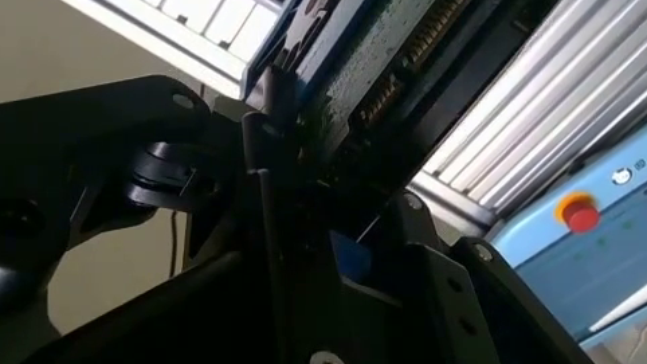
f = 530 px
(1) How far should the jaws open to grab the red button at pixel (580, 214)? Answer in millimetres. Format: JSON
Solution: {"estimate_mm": 29}
